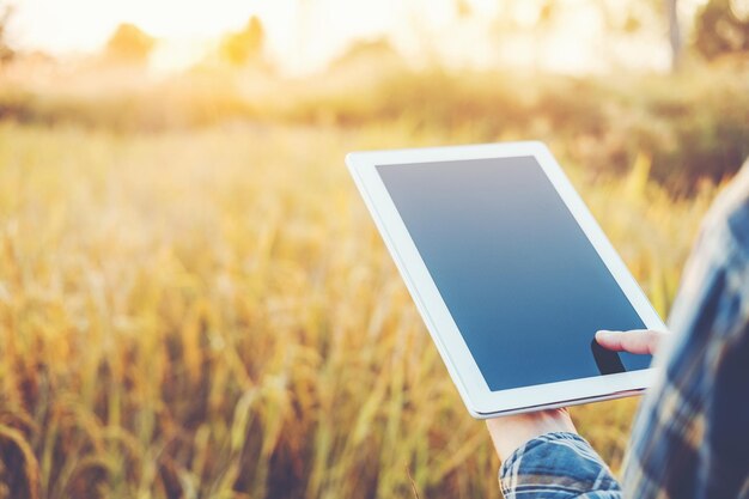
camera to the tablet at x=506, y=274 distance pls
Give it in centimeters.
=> 88.1
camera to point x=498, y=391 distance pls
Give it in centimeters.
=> 80.7
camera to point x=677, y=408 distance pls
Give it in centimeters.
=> 57.1
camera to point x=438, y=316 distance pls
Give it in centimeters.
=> 83.5
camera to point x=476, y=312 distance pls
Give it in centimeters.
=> 84.4
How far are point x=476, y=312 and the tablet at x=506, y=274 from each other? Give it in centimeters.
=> 5.3
